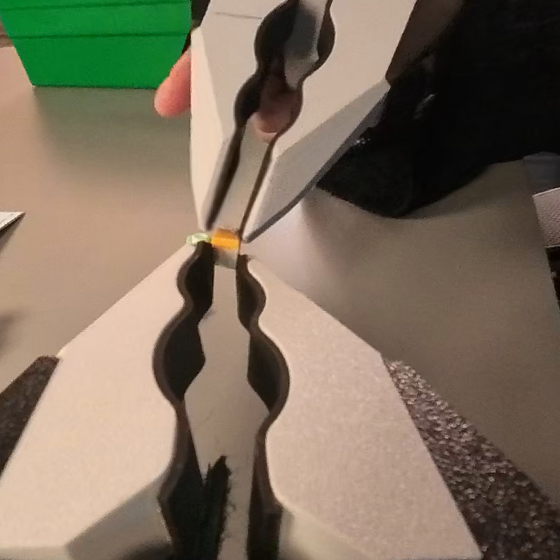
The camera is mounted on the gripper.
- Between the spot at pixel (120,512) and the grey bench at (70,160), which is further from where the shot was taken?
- the grey bench at (70,160)
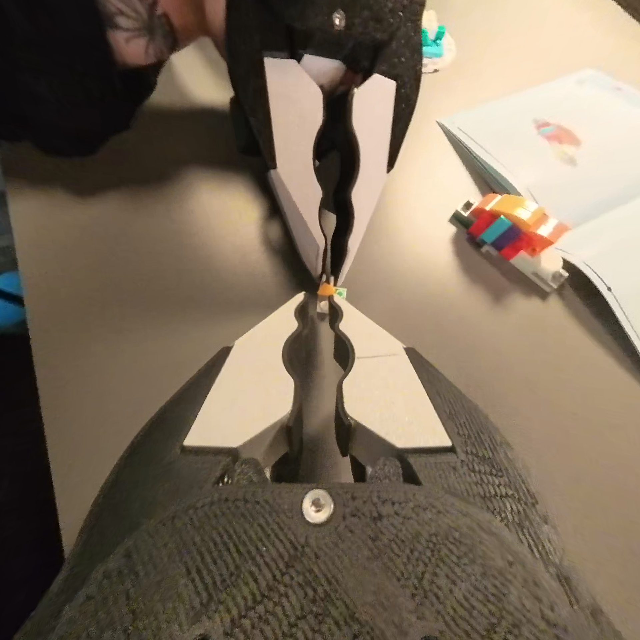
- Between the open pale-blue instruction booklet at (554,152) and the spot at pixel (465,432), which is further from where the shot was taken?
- the open pale-blue instruction booklet at (554,152)
